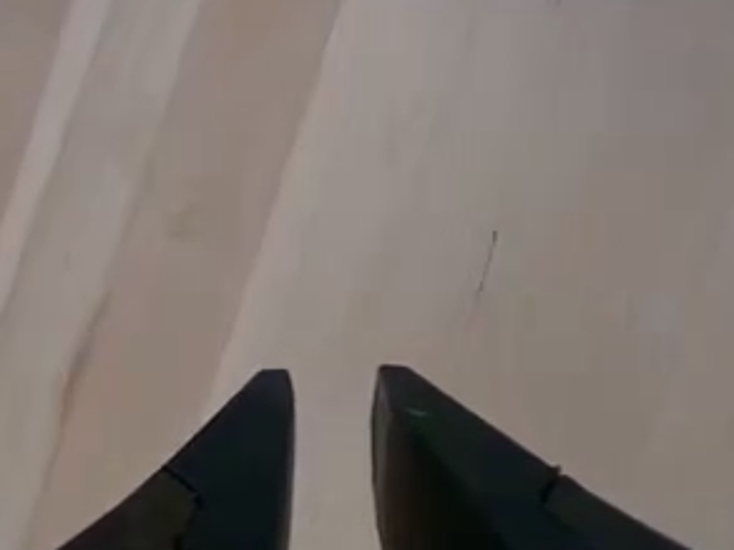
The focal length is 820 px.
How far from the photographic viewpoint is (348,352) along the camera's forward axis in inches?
11.03

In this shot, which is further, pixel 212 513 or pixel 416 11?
pixel 416 11

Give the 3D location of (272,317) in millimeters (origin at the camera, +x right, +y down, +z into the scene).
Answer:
(-33, 15, 280)

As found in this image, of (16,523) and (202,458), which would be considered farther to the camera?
(16,523)

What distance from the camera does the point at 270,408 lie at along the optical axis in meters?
0.091

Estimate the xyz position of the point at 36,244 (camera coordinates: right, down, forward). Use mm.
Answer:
(-120, -11, 280)

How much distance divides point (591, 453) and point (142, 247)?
167 millimetres

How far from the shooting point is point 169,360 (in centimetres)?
28.1

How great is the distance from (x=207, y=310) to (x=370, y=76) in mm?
98

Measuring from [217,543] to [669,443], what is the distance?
0.246 m

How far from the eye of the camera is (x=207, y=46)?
0.280m

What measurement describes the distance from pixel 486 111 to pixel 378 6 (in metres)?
0.051

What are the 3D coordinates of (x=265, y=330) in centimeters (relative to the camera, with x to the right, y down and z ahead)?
(-3.6, 1.9, 28.0)

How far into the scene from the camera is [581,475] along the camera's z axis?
0.280 metres

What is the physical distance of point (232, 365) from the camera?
0.920ft

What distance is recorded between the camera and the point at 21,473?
281 mm

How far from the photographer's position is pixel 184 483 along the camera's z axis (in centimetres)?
7.1

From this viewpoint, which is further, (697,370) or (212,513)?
(697,370)

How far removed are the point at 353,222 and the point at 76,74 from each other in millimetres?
113

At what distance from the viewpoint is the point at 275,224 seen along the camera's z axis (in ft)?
0.919

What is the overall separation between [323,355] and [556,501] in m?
0.211
